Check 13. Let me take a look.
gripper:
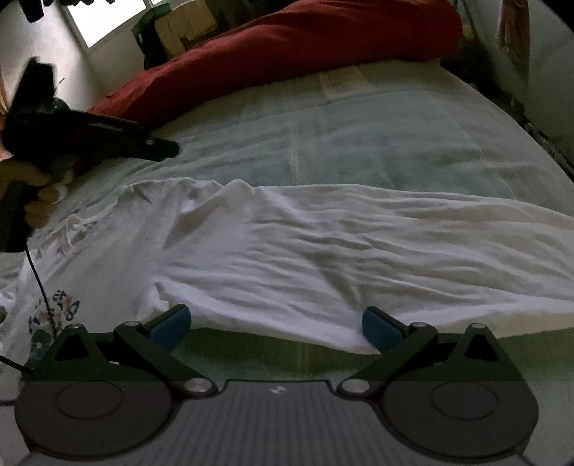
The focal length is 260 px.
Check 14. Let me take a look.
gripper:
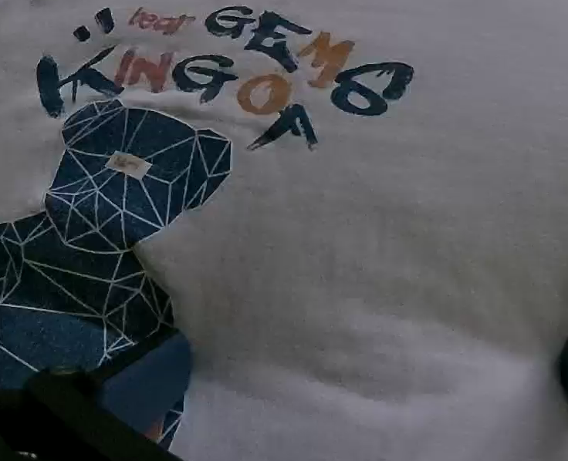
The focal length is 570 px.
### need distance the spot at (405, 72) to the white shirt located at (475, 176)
approximately 4.7 cm

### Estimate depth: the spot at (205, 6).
approximately 21.9 cm

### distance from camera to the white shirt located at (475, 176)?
approximately 15.7 cm

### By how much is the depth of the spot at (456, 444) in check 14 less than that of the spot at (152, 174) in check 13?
20.9 cm

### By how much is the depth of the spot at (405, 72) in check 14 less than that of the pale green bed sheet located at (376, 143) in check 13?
4.9 cm

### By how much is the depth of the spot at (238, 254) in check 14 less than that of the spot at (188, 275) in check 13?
2.8 cm

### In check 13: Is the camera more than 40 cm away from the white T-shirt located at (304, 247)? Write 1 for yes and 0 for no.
0

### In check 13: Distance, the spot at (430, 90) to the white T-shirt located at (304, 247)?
approximately 30.2 cm

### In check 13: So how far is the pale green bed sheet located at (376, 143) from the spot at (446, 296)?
approximately 16.4 cm

